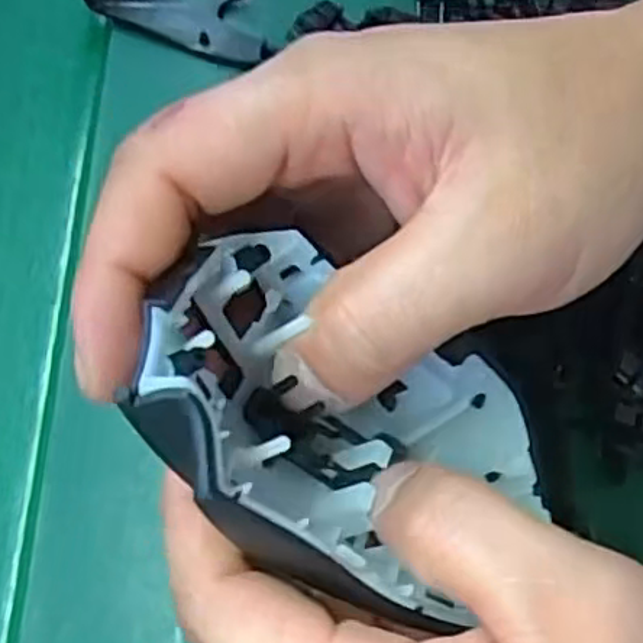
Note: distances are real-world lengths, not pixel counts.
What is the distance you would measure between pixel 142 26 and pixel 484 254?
0.22 meters

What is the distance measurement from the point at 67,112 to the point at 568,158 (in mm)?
226

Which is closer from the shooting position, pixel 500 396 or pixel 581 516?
pixel 500 396

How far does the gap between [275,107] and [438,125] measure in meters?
0.03

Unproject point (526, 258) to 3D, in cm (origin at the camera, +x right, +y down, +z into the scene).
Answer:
(4.3, -1.3, 18.2)

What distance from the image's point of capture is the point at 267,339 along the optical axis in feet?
0.69

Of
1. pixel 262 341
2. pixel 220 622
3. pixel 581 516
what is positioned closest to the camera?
pixel 220 622

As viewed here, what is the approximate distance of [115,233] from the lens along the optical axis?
183 millimetres

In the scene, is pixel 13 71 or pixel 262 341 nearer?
pixel 262 341

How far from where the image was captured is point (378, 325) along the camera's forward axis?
0.18 meters

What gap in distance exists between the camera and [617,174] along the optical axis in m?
0.19

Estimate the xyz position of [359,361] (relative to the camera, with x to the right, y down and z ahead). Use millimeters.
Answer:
(8, 9, 189)

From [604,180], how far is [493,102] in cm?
2.9

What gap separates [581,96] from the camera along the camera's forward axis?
0.631 feet

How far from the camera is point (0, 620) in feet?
0.92

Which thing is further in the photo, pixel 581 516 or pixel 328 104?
pixel 581 516

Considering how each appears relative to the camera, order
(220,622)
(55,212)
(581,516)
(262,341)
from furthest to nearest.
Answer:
(55,212)
(581,516)
(262,341)
(220,622)

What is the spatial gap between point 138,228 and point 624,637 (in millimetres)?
125

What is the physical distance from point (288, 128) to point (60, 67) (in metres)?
0.21

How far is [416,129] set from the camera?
7.38 inches

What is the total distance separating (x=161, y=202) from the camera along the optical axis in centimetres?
18.5

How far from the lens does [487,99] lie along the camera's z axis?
0.615 feet

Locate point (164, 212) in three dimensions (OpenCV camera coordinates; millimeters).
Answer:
(-32, -22, 185)
